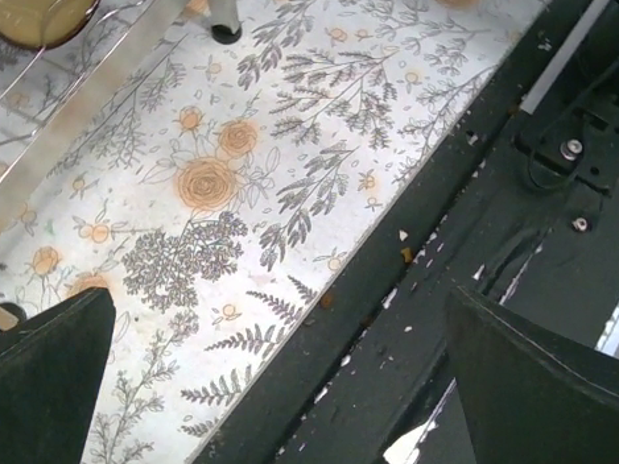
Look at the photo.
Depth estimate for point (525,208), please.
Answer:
approximately 38.3 cm
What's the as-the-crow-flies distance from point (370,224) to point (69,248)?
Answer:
approximately 19.8 cm
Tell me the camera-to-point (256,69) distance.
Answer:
approximately 42.5 cm
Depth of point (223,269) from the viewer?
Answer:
approximately 36.4 cm
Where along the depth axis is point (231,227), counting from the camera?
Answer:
approximately 37.5 cm
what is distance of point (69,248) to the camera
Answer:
approximately 36.6 cm
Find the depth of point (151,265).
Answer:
approximately 36.3 cm
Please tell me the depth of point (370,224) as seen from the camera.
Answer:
approximately 37.9 cm
